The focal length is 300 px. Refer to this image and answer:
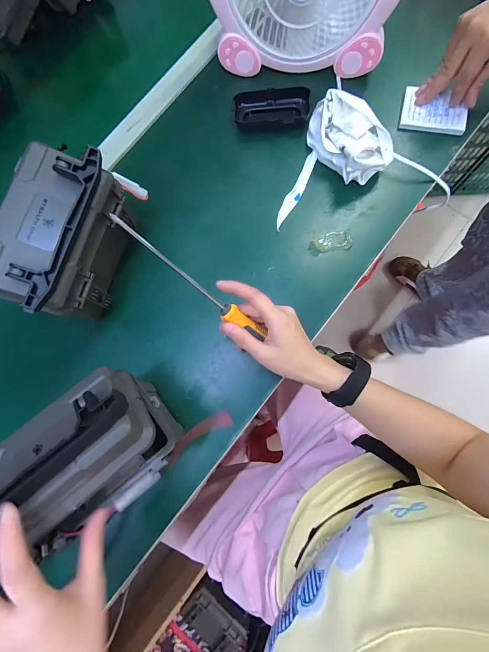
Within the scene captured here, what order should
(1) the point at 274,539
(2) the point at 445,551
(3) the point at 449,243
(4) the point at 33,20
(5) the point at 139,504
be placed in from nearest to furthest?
(2) the point at 445,551 < (5) the point at 139,504 < (1) the point at 274,539 < (4) the point at 33,20 < (3) the point at 449,243

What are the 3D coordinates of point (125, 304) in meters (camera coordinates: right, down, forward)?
(-0.166, -0.030, 0.419)

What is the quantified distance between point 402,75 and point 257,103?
8.84 inches

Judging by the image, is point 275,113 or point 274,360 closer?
point 274,360

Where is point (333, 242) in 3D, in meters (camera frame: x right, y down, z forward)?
(0.122, -0.114, 0.412)

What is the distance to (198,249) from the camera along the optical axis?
1.420 feet

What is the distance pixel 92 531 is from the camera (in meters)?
0.273

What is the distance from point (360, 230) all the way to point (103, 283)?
1.173 feet

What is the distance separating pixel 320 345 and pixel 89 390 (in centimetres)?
90.7

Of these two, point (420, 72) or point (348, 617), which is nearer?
point (348, 617)

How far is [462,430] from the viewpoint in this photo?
34.4 centimetres

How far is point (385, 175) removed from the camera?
42.4 cm

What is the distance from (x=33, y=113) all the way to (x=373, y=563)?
2.724 feet

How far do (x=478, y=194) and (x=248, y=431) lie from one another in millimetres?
1209

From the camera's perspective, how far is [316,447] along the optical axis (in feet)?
1.600

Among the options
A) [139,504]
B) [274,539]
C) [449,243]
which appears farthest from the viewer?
[449,243]

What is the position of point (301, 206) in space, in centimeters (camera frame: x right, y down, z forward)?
(8.1, -17.0, 42.6)

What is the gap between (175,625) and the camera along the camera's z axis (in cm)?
85.8

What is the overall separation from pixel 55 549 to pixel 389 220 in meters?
0.536

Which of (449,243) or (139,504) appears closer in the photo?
(139,504)

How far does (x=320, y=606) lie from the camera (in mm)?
227

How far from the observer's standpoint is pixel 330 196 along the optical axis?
0.429 m

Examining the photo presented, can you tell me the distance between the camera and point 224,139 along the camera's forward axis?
0.457 metres
